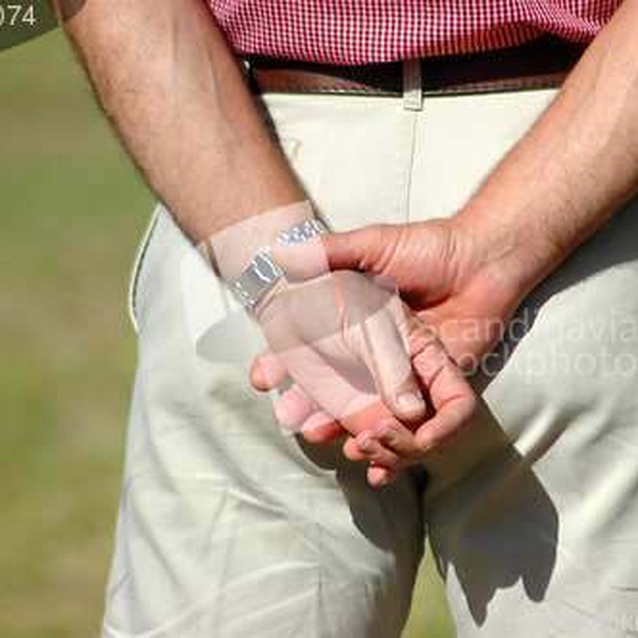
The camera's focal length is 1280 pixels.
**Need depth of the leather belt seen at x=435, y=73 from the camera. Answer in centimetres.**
Roughly 74.6 centimetres.

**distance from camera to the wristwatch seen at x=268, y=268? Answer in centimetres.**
Roughly 71.6 centimetres.

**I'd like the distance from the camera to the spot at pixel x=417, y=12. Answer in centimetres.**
Roughly 72.1 centimetres.

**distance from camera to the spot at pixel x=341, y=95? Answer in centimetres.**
Roughly 75.5 centimetres.

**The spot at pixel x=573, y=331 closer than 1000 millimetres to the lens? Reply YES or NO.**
YES.

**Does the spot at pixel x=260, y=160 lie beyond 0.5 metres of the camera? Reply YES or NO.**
YES.

